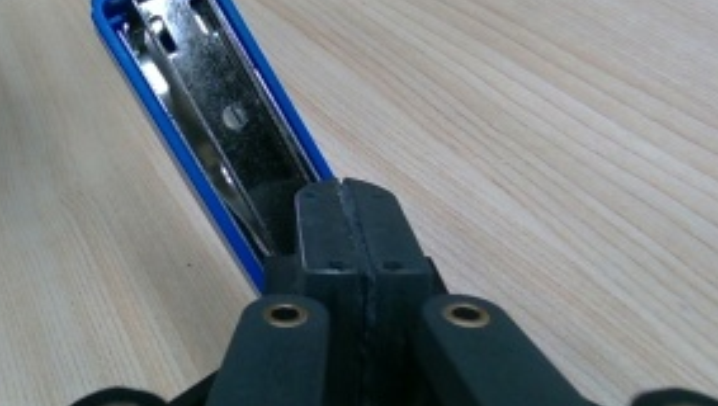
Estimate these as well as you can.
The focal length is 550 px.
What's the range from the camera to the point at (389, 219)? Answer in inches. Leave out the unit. 3.6
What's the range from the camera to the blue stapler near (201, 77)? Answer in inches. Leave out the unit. 4.6
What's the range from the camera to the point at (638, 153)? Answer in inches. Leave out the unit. 8.0
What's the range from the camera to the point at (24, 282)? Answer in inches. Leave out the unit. 7.1
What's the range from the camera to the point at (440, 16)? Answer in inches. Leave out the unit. 10.5
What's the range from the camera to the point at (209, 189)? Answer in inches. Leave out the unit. 4.5
